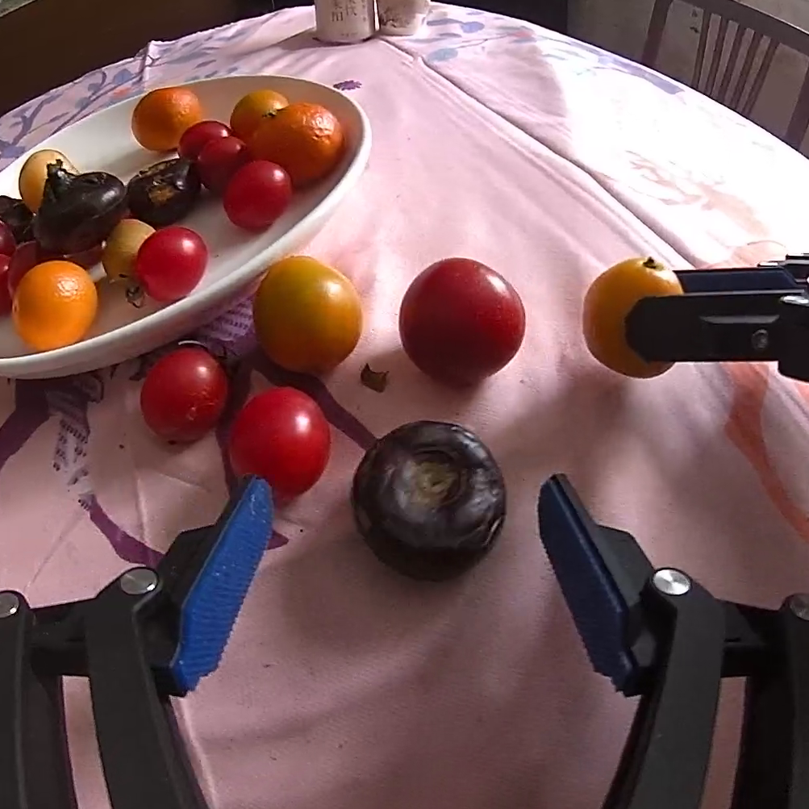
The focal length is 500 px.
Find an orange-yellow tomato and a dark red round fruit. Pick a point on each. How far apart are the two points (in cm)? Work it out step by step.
Orange-yellow tomato: pixel (627, 281), depth ≈ 13.7 cm
Dark red round fruit: pixel (461, 322), depth ≈ 15.0 cm
Gap in the image plane ≈ 5.1 cm
Depth gap = 15.0 − 13.7 = 1.3 cm
Distance = √(gap in the image plane² + depth gap²) = √(5.1² + 1.3²) = 5.3 cm
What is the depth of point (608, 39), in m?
1.279
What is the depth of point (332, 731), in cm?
9.7
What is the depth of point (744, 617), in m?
0.064
